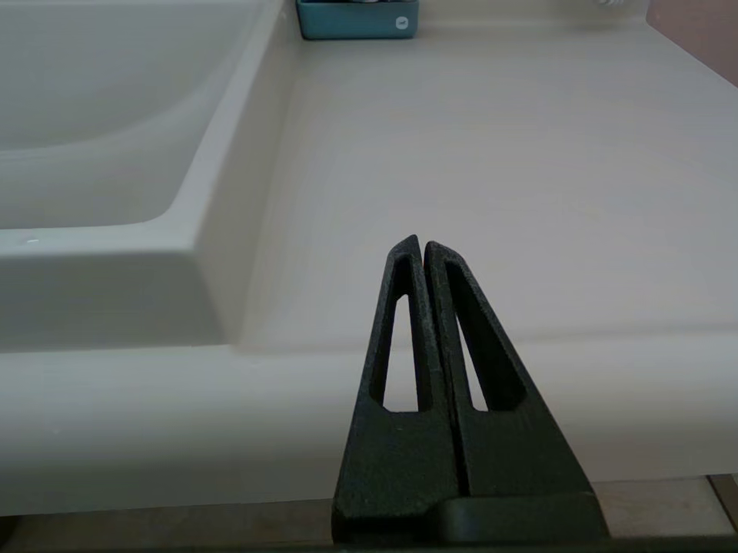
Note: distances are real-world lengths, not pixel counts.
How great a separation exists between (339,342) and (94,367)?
0.098 meters

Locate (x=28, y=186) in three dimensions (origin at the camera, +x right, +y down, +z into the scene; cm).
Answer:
(-28.5, -7.5, 42.1)

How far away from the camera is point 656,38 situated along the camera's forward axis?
461 millimetres

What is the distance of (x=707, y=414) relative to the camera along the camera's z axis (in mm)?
193

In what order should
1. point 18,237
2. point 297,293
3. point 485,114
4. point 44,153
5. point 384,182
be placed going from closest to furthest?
point 18,237, point 297,293, point 384,182, point 485,114, point 44,153

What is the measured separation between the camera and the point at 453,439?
7.7cm

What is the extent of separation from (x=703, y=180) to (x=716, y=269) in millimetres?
84

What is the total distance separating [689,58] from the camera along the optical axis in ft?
1.385

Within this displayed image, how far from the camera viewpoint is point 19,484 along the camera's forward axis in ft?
0.642

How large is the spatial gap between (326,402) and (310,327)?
0.044 metres

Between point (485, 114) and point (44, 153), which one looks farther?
point (44, 153)

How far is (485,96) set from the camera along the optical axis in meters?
0.381

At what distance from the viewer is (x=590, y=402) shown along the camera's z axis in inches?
7.45

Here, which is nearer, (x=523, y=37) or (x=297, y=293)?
(x=297, y=293)

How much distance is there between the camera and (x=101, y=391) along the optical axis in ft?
0.632

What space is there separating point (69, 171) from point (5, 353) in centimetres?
28.0

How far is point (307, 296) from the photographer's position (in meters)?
0.237

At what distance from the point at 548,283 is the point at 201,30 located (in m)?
0.359

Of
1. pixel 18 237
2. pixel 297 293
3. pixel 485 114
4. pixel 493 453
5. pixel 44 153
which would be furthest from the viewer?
pixel 44 153

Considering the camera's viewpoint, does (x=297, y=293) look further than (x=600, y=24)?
No

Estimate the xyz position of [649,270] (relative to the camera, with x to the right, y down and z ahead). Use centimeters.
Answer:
(14.1, -0.3, 24.2)

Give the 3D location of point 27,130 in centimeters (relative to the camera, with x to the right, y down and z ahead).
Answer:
(-31.1, -13.3, 45.9)

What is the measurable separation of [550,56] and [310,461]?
405 millimetres
